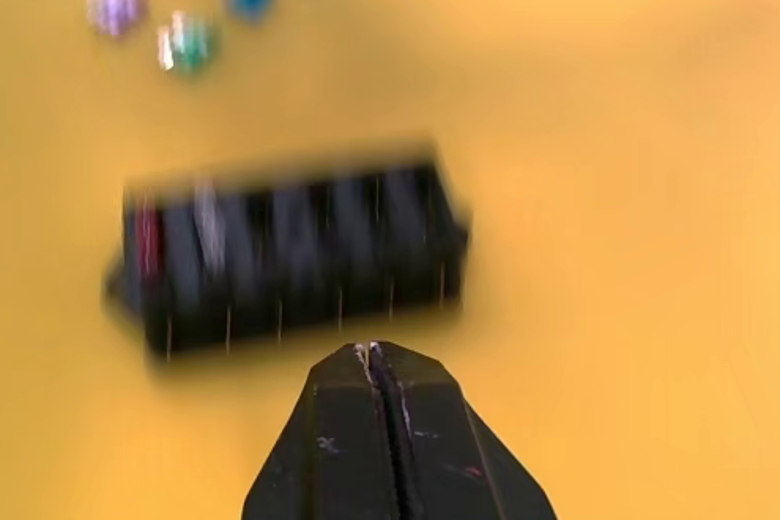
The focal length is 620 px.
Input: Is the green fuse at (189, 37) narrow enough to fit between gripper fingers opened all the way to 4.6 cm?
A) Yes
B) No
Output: A)
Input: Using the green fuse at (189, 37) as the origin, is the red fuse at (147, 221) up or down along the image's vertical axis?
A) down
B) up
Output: A)
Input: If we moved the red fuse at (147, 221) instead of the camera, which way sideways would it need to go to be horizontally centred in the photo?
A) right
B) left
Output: A)
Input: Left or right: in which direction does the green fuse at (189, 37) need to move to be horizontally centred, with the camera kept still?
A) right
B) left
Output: A)
